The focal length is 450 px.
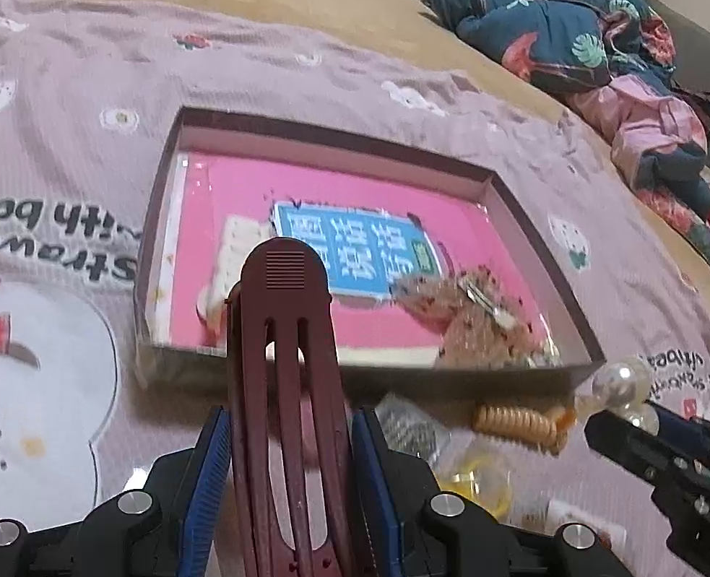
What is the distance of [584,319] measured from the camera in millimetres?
310

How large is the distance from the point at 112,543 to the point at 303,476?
56 millimetres

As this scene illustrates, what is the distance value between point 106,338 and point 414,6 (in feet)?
5.050

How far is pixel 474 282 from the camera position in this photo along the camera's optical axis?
0.298 meters

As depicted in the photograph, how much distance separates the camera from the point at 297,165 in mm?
369

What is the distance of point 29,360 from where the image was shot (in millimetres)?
178

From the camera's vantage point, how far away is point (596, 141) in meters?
0.907

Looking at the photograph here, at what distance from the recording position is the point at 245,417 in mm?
109

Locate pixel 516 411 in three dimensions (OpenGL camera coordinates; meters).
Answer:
(0.102, -0.074, -0.258)

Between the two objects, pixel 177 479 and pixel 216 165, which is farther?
pixel 216 165

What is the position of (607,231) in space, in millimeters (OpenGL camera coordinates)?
(323, 75, -498)

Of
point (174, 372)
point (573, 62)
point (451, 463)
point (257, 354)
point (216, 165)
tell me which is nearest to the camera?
point (257, 354)

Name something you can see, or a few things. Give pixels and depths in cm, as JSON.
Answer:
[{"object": "dark red hair clip", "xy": [290, 403], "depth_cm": 11.2}]

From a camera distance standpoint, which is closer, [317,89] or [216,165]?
[216,165]

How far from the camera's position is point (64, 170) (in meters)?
0.259

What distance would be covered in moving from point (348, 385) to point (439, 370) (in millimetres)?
48

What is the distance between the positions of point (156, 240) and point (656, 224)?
0.845m

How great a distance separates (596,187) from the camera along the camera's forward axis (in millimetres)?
611
